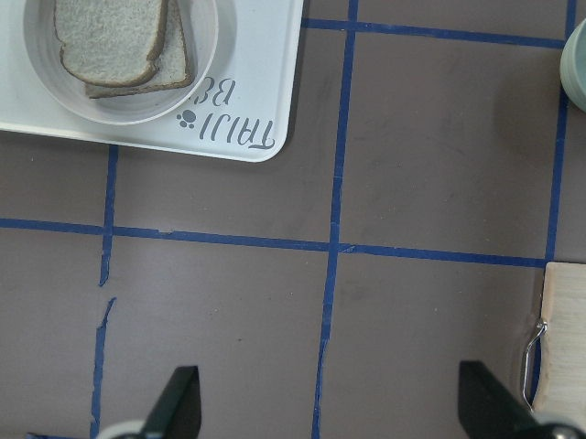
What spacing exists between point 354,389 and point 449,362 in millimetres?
108

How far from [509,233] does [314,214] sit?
0.21 metres

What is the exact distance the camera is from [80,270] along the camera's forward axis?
1.505 ft

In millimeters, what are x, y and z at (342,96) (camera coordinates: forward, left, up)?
(456, -51, 132)

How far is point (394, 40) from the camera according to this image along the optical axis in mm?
455

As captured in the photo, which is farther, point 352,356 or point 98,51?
point 352,356

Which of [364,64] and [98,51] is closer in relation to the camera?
[98,51]

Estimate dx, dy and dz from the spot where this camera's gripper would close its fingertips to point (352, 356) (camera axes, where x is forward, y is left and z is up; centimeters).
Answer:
(30.6, -5.1, -9.2)

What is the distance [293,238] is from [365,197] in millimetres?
90

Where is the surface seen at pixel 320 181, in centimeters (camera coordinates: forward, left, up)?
(45.9, -2.8, 4.1)

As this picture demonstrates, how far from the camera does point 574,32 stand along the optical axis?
421 mm

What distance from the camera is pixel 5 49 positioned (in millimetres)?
454

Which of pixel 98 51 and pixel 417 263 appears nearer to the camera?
pixel 98 51

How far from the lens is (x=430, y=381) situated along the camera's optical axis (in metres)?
0.47

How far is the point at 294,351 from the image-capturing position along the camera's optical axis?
46.6 cm

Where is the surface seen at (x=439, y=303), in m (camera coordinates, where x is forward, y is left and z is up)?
(0.465, -0.157, -0.091)

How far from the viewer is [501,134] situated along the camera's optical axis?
459 mm

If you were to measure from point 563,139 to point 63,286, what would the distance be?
563mm

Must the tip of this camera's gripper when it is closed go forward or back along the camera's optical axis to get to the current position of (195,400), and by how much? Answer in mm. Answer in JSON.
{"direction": "back", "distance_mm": 20}

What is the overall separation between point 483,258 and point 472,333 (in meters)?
0.08

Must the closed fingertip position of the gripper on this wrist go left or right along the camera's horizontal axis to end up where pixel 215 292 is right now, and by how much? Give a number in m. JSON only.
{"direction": "left", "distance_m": 0.098}

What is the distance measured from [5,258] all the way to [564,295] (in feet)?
1.98

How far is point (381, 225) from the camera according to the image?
46.2 cm

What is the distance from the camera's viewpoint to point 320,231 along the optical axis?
461 mm

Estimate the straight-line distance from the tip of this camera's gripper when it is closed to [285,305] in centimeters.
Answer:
30.6
